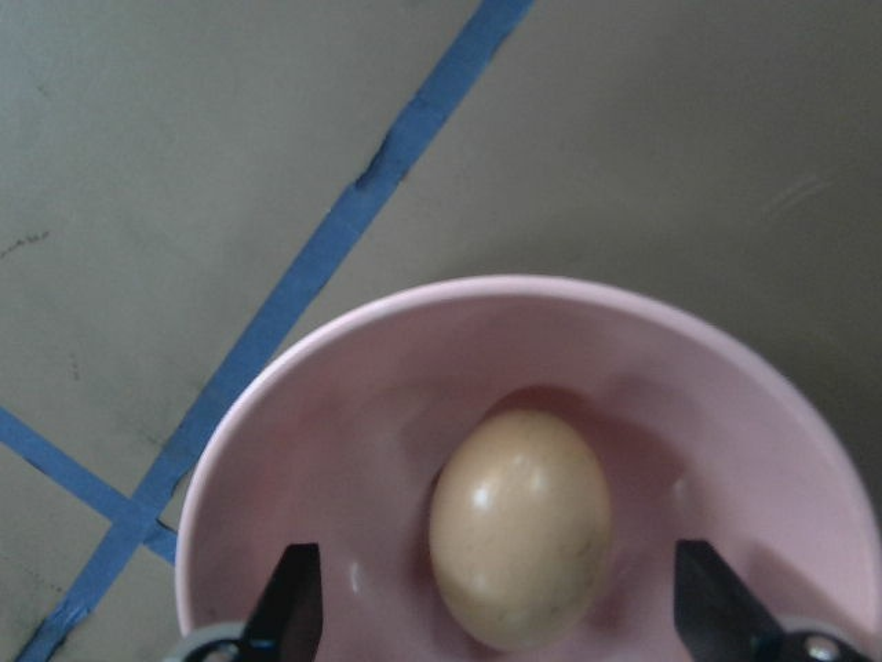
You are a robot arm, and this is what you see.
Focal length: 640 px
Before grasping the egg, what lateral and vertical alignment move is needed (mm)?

right by 4 millimeters, up by 19 millimeters

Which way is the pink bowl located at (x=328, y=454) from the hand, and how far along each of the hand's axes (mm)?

left by 41 millimeters, up by 27 millimeters, forward by 1 millimeter

